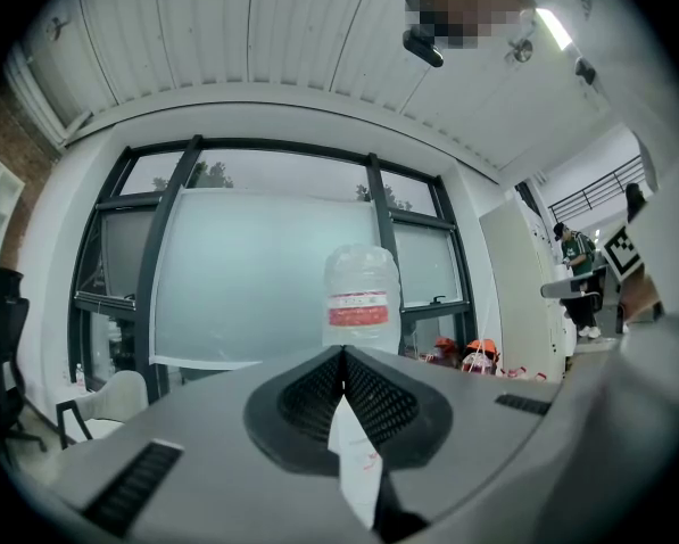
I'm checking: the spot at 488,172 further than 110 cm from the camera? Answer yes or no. Yes.
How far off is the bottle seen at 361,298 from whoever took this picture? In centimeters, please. About 51 cm from the camera.
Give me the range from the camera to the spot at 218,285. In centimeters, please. I'd say 95 cm.
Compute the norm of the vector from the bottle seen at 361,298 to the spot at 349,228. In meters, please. Just about 0.88 m.
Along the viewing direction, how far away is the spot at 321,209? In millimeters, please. It's about 1259 mm away.
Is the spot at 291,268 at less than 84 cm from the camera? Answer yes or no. No.
